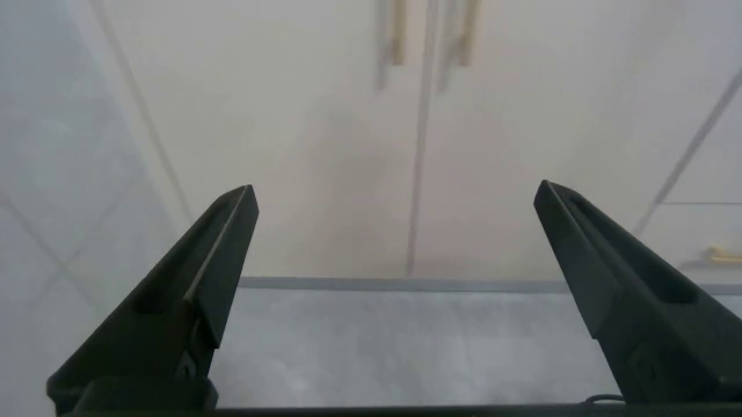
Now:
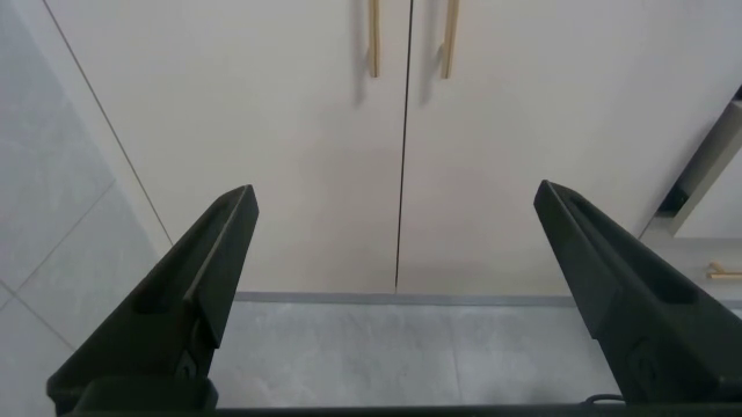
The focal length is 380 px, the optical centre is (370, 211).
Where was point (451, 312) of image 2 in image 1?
[460, 300]
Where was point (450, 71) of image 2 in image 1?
[468, 59]
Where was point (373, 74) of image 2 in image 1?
[396, 62]
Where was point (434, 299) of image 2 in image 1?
[444, 288]
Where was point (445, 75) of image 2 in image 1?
[463, 63]
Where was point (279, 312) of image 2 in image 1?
[294, 299]
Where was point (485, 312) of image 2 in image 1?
[493, 300]
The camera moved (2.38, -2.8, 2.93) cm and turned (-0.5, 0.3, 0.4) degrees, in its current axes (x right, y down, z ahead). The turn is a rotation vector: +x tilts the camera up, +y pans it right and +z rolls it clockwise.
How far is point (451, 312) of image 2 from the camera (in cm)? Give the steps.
Match in image 1: (460, 300)
Lens distortion: small
Corrected for the turn = (460, 300) rotated by (0.5, -0.3, -0.4) degrees = (458, 296)
Parallax in y = 296 - 312 = -16 px
Pixels from centre = 296 - 211 = 85 px
Depth = (focal length * move down - pixels from centre * move ahead) / parallax = (380 * (-2.8) - 85 * 2.93) / (-16) = (-1064 - 249.05) / (-16) = -1313.05 / (-16) = 82.1 cm
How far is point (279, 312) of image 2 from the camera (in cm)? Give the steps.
Match in image 1: (294, 299)
Lens distortion: small
Corrected for the turn = (294, 299) rotated by (0.5, -0.3, -0.4) degrees = (293, 296)
Parallax in y = 296 - 312 = -16 px
Pixels from centre = 296 - 211 = 85 px
Depth = (focal length * move down - pixels from centre * move ahead) / parallax = (380 * (-2.8) - 85 * 2.93) / (-16) = (-1064 - 249.05) / (-16) = -1313.05 / (-16) = 82.1 cm
